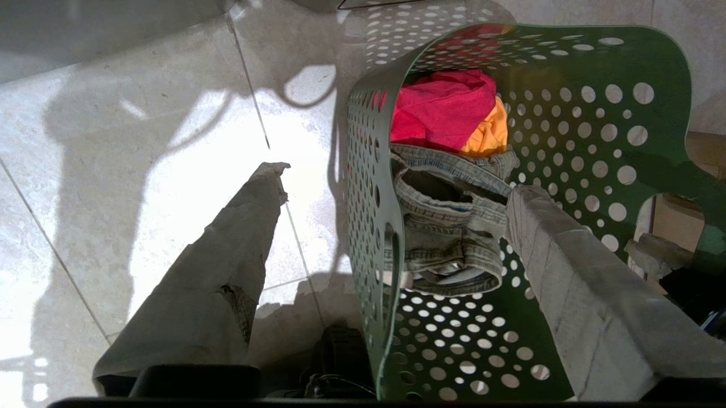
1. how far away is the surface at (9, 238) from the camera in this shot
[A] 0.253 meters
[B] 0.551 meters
B
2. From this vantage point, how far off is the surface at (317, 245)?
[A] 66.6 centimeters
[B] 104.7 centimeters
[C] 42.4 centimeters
A
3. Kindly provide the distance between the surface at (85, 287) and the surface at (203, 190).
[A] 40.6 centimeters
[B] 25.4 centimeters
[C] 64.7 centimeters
B
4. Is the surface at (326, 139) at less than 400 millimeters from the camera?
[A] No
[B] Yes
A
